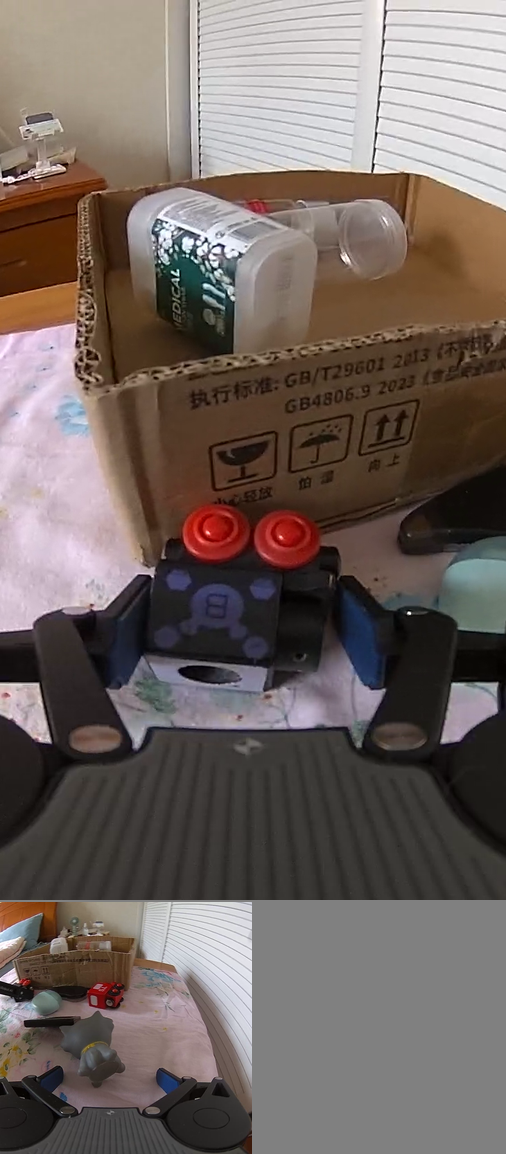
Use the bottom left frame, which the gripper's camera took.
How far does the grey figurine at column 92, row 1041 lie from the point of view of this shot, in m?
0.125 m

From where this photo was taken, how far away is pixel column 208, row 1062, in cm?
16.9 cm

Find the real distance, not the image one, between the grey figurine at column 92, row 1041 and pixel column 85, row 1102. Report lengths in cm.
6.1 cm

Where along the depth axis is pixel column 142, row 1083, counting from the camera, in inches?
5.7 in

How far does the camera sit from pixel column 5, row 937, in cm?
75.9 cm

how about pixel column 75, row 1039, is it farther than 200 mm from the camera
no

